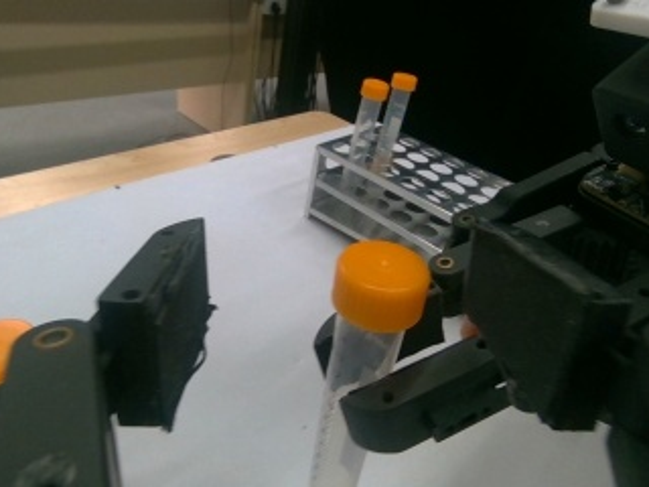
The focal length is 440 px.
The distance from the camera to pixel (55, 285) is 29.0 centimeters.
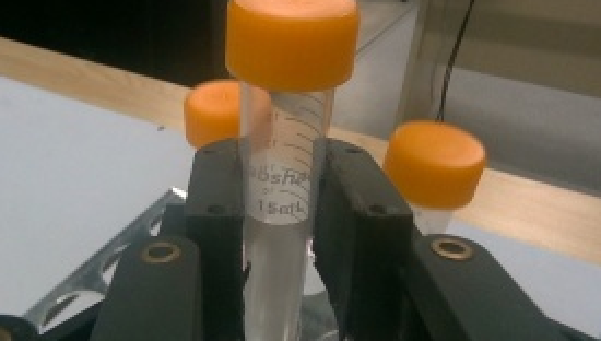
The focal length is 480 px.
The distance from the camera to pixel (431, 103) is 156.2 centimeters.
